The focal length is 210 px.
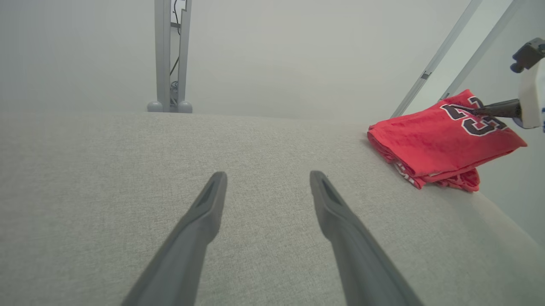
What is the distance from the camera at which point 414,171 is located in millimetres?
335

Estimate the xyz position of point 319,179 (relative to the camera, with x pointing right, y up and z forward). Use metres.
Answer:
(0.022, -0.014, 0.096)

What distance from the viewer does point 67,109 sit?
0.488 m

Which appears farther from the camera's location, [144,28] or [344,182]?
[144,28]

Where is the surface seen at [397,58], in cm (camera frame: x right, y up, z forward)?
(48.9, 34.7, 79.7)

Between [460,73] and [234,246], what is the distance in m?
1.112

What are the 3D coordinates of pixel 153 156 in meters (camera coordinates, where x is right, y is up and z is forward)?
(-0.131, -0.010, 0.237)

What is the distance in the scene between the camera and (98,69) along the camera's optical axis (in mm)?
462

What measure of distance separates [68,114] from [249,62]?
43.8cm

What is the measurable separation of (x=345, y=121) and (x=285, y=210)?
2.623 feet

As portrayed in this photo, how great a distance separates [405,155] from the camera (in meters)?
0.359

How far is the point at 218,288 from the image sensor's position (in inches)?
5.92

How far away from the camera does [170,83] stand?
0.560 meters

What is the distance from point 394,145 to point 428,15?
0.667 m

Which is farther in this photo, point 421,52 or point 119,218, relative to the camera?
point 421,52

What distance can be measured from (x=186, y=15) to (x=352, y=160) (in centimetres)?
47.3

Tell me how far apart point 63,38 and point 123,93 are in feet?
0.503

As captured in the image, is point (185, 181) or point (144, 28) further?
point (144, 28)

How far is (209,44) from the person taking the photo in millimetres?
531

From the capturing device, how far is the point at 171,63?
0.528 metres

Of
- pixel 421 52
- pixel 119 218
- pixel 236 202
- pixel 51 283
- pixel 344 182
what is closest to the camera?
pixel 51 283

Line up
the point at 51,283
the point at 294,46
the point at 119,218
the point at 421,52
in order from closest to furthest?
the point at 51,283 → the point at 119,218 → the point at 294,46 → the point at 421,52

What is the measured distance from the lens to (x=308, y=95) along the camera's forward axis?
2.489 feet
